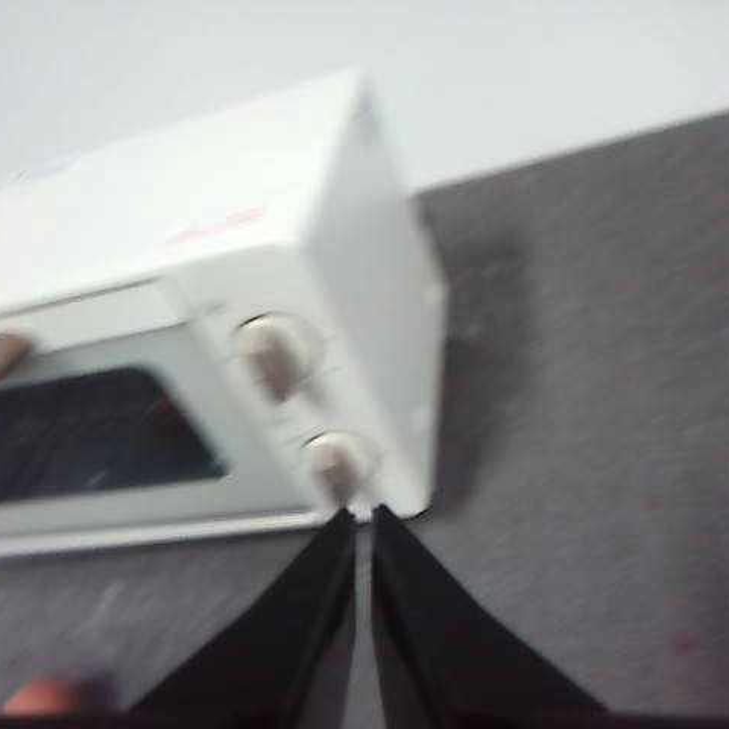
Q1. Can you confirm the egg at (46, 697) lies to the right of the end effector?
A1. Nope

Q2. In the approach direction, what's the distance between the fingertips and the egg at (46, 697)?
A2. 6 in

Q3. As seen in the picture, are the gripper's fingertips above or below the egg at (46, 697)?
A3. Above

